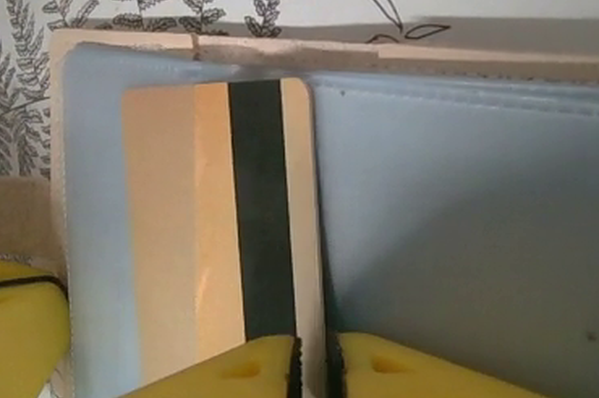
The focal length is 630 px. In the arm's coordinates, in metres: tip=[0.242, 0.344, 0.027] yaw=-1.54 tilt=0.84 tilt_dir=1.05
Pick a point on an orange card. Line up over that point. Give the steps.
Orange card: at (175, 222)
Going straight down, the gripper lands at: (340, 351)
Offset right in the picture ~ -0.040 m
Offset up in the picture ~ 0.015 m
Picture right, in the arm's axes = (cos(yaw), sin(yaw)) = (cos(-1.54), sin(-1.54)) = (0.031, -1.000)
Picture up, in the arm's axes = (-sin(yaw), cos(yaw)) = (1.000, 0.031)
Move = offset right * picture right + offset up * picture up = -0.040 * (0.031, -1.000) + 0.015 * (1.000, 0.031) = (0.014, 0.040) m
Target = tip + move = (0.242, 0.344) + (0.014, 0.040) = (0.256, 0.384) m
Length of the move = sqrt(0.014**2 + 0.040**2) = 0.042 m
Lined up to begin with (within 0.02 m)? 0.042 >= 0.02, so no
